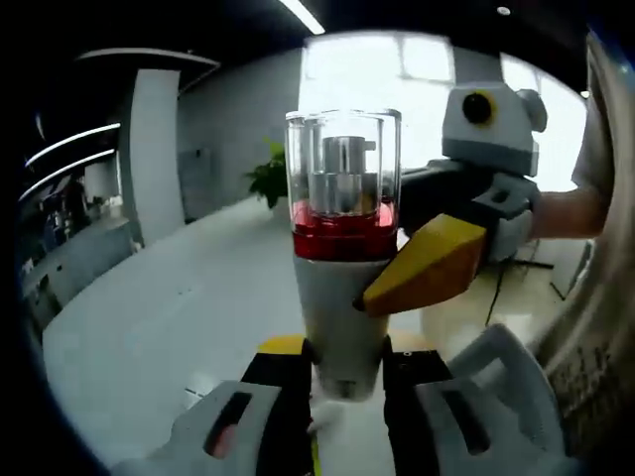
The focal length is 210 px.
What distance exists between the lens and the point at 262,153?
2255mm

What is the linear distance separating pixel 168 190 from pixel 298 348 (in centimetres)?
296.1

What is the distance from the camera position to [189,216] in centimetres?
265.3

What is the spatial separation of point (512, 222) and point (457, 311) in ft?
1.45

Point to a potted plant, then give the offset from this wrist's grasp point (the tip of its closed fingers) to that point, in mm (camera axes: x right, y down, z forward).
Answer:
(266, 178), offset (-317, -341, 746)

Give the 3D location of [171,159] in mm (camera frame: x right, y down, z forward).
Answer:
(-2126, -1082, 1881)

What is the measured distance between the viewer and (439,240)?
63 millimetres

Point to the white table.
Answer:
(159, 327)

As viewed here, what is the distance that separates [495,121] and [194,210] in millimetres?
3410

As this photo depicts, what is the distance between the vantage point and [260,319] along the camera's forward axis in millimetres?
407

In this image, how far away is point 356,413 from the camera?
9.15 inches

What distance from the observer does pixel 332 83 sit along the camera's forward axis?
1.81 metres

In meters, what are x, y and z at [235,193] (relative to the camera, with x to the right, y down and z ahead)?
(-1.370, -0.672, 2.522)

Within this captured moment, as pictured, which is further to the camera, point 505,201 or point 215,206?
point 215,206

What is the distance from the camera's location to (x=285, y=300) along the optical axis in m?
0.47

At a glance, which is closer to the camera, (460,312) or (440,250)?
(440,250)

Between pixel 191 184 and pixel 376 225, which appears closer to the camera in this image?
pixel 376 225

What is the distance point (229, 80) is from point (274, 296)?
9.802ft

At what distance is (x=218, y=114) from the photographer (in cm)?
208.7
